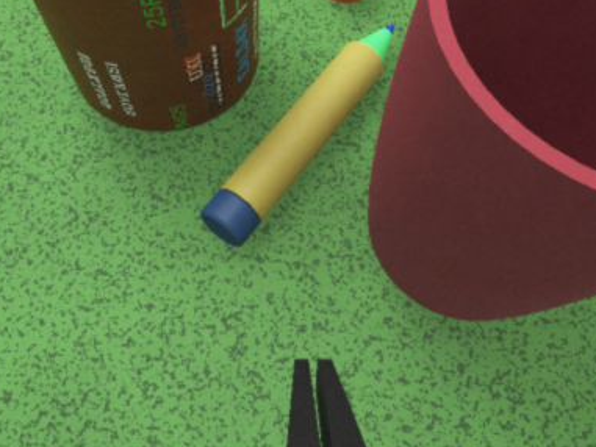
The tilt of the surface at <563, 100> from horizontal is 85 degrees.
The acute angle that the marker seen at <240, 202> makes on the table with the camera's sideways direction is 54 degrees.
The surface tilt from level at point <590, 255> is 89 degrees.
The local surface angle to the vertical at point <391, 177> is 3 degrees.
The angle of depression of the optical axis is 67 degrees.
